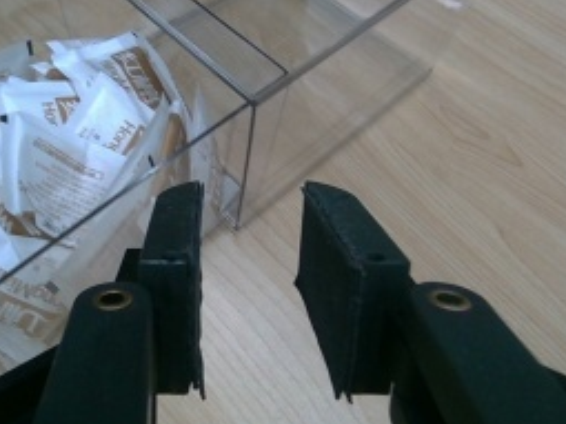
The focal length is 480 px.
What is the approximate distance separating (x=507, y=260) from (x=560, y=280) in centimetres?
2.8

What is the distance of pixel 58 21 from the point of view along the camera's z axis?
10.17 inches

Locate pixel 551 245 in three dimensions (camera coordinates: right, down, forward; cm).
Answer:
(15.0, 1.8, 29.8)

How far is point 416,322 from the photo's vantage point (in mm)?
70

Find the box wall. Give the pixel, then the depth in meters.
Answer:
(265,81), 0.188 meters

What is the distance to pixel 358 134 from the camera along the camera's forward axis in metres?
0.317

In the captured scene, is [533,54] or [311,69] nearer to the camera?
[311,69]

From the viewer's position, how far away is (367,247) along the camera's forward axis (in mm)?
79

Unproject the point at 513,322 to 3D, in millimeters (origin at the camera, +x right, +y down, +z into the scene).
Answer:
(117, 57, 271)

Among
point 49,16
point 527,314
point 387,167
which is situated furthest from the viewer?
point 387,167

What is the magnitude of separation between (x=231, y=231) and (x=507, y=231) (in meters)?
0.158

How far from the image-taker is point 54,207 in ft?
0.646

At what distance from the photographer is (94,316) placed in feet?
0.207

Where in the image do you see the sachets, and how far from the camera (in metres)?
[18, 167], 0.187 metres

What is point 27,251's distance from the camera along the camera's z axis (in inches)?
7.40

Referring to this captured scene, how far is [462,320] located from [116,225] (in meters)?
0.151

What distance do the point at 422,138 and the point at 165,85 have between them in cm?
17.1

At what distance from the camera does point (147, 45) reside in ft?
0.723

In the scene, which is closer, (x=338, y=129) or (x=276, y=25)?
(x=338, y=129)
